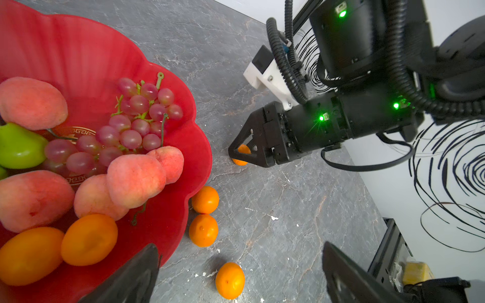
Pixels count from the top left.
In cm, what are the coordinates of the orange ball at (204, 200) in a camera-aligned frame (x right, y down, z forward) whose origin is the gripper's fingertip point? (-4.2, 0.0, 10.6)
